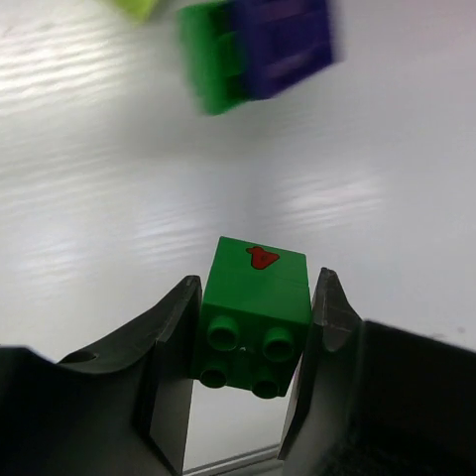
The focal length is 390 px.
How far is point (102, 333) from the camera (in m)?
0.236
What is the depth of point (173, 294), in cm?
11.9
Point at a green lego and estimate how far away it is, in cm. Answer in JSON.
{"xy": [255, 321], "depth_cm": 11.0}
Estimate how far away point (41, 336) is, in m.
0.228
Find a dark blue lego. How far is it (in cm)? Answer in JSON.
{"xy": [286, 34], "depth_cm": 13.2}
